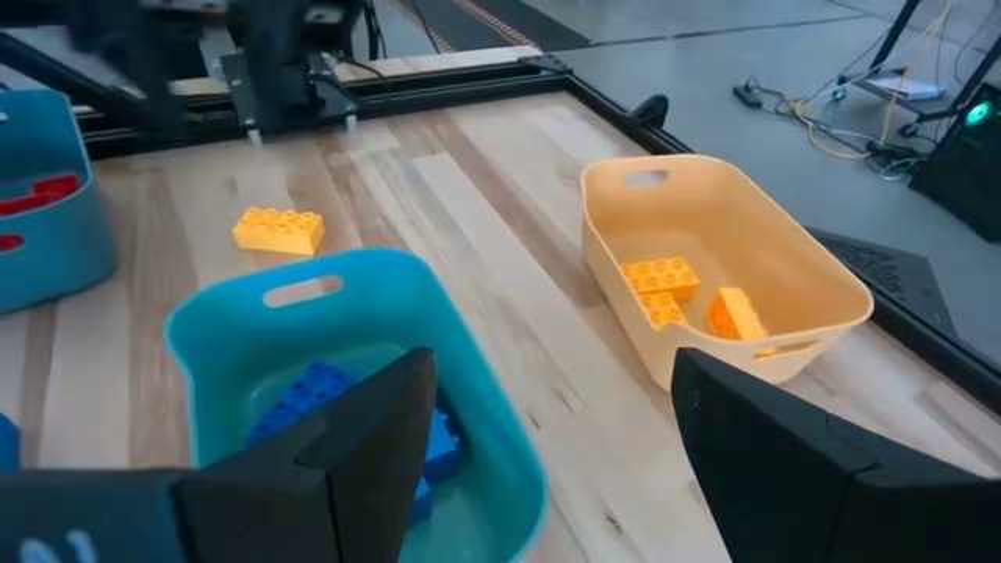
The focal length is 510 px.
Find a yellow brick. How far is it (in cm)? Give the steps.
Position in the image: (279, 232)
Endpoints: (235, 227), (322, 234)
Size in pixels = √((322 - 235)² + (234 - 227)²) = 87 px
Real size ≈ 6.9 cm
Depth = focal length · real size / size in pixels = 510 · 6.9 / 87 = 40.4 cm
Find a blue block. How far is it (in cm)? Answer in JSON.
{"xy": [11, 430], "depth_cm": 28.4}
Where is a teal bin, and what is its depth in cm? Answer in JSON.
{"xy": [60, 258], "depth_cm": 34.6}
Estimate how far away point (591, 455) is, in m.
0.314
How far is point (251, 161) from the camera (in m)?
0.524
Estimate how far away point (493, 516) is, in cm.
27.0
